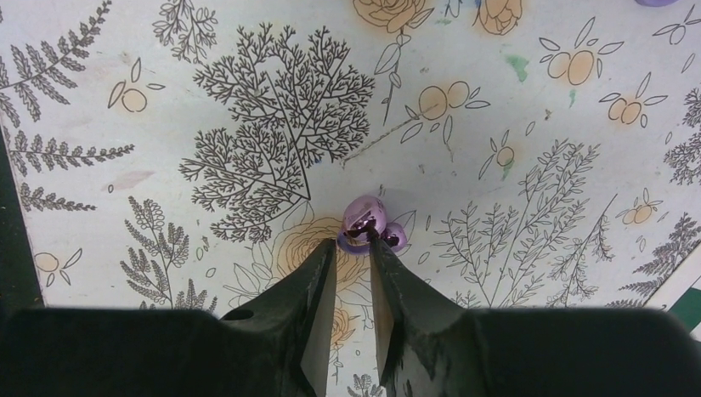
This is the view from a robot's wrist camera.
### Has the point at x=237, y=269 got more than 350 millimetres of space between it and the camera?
No.

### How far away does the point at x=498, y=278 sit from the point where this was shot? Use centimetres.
18.6

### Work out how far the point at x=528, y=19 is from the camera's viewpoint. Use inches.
5.1

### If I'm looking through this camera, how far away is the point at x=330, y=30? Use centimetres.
12.0

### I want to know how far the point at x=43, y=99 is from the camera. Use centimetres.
11.4

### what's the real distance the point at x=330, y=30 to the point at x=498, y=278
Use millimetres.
142

